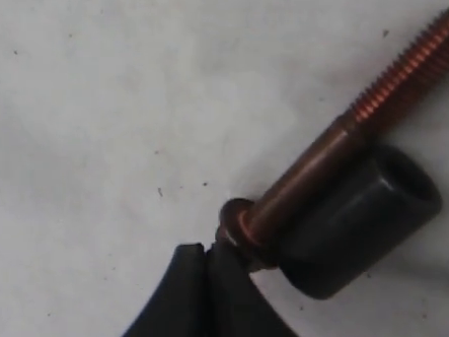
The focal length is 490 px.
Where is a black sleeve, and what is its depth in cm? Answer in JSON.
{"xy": [355, 239], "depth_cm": 10.3}
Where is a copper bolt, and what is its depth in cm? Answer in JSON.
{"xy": [323, 151], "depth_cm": 10.6}
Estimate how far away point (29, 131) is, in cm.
16.0
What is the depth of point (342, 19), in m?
0.098
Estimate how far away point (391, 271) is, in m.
0.112
